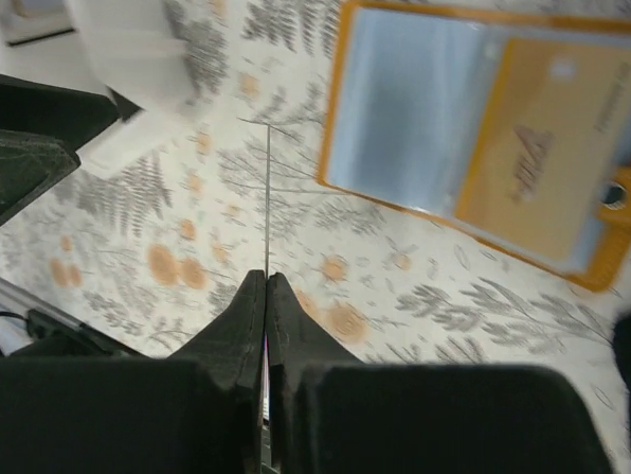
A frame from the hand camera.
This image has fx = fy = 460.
how wide is the gold card @ column 570, row 84, more than 8 cm? Return JSON. Answer: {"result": false}
How long is it, the gold card @ column 570, row 84? I need it in centimetres. Return JSON. Answer: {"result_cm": 8.6}
